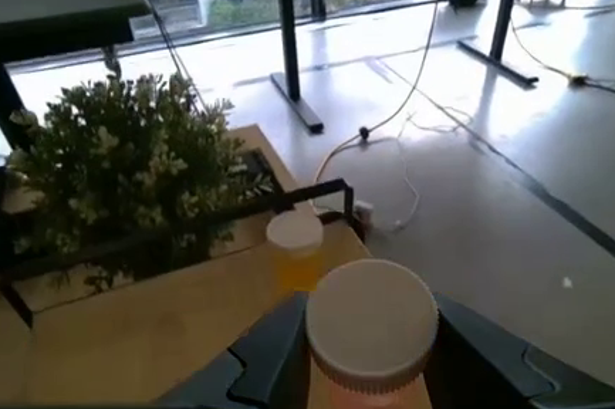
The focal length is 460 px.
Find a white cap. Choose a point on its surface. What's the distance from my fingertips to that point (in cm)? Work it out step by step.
Where the fingertips would meet: pixel (371, 308), depth ≈ 10.9 cm
White cap: pixel (296, 227), depth ≈ 21.8 cm
Forward = object depth - fingertip depth = 21.8 - 10.9 = 10.9 cm
Right of the fingertips ≈ -2.5 cm
Down from the fingertips ≈ -1.9 cm
Total distance = √(forward² + right² + down²) = √(10.9² + (-2.5)² + (-1.9)²) = 11.3 cm
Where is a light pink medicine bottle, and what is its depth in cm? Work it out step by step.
Position in the image: (371, 306)
Opposite edges: (309, 338), (421, 370)
Size in the image = √((421 - 309)² + (370 - 338)²) = 116 px
True size ≈ 2.1 cm
Depth = focal length · true size / size in the image = 460 · 2.1 / 116 = 8.3 cm
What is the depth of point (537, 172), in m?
2.045
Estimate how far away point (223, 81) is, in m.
2.873
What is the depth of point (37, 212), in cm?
34.7
